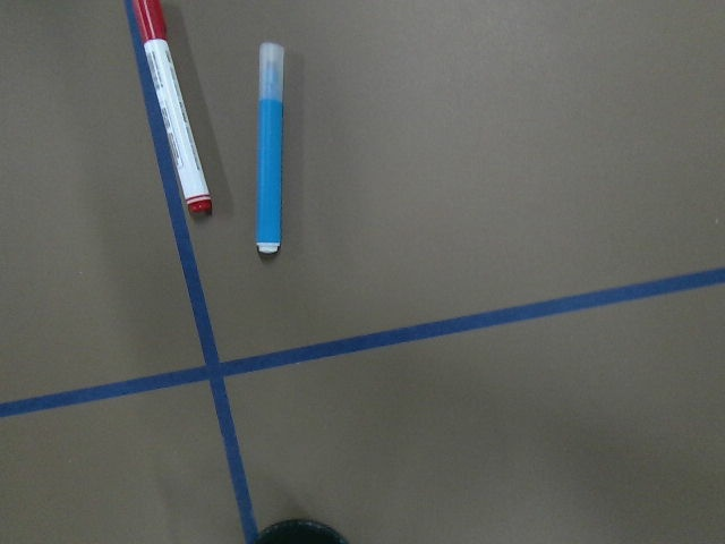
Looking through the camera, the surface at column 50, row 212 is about 360 mm away.
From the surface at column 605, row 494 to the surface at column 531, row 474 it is 49 mm.
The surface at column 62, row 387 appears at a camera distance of 366 mm.
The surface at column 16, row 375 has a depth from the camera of 368 mm.
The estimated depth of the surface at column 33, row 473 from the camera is 371 mm.
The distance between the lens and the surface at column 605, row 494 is 338 mm.
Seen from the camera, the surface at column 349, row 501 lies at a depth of 353 mm.
